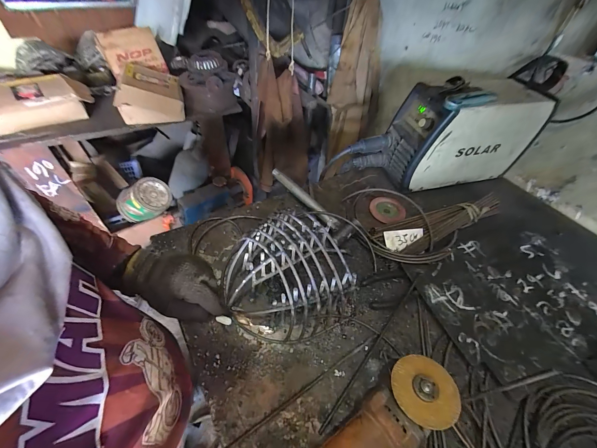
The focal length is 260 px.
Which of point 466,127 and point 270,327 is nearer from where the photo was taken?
point 270,327

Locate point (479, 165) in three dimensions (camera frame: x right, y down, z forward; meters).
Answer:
(0.456, -0.146, 0.664)

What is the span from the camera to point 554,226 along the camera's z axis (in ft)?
2.09

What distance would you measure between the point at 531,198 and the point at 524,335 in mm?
455

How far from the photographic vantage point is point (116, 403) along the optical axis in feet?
0.78

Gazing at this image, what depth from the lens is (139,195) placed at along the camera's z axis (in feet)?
4.04

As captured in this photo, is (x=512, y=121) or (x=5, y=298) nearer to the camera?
(x=5, y=298)

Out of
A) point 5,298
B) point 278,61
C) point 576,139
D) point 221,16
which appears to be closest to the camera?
point 5,298

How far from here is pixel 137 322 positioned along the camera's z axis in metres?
0.30

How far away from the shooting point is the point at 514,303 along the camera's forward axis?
48.5 centimetres

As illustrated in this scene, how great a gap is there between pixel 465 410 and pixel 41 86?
1.44 meters

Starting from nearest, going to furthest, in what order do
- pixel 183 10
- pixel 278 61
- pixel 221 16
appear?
pixel 183 10 → pixel 278 61 → pixel 221 16

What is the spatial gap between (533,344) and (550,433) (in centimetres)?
12.2

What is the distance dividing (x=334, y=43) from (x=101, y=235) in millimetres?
1043

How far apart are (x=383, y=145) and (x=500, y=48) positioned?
1.445 feet

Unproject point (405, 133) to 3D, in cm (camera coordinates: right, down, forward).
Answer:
(25.1, -21.3, 62.0)

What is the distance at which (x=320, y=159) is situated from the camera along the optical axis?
58.81 inches

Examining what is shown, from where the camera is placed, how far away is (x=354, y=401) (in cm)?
38.0

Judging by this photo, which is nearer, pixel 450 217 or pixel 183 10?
pixel 450 217

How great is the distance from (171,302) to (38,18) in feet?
6.14

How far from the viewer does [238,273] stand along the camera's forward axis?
1.583 feet

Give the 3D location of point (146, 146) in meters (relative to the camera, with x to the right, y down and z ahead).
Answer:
(-0.981, -0.501, 1.706)

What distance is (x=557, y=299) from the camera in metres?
0.50
